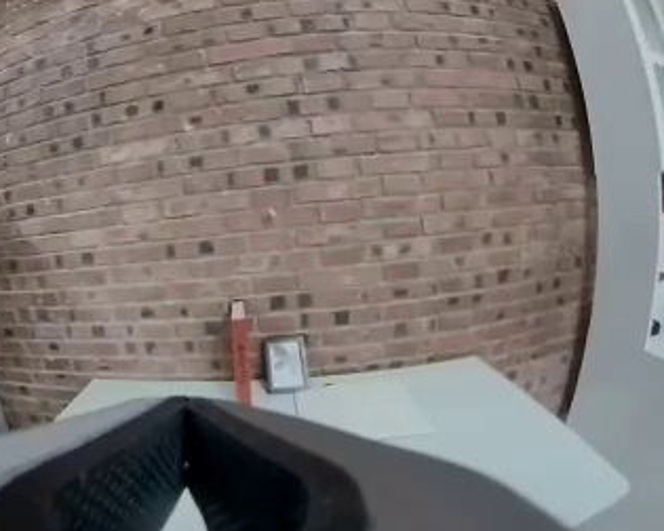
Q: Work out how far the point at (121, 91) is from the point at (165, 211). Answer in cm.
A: ~37.4 cm
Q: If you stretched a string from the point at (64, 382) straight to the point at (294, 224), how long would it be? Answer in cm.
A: ~90.9 cm
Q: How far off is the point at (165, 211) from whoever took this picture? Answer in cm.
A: ~76.1 cm
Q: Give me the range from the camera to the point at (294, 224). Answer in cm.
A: ~85.7 cm
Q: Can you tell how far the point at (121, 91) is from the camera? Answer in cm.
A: ~66.4 cm
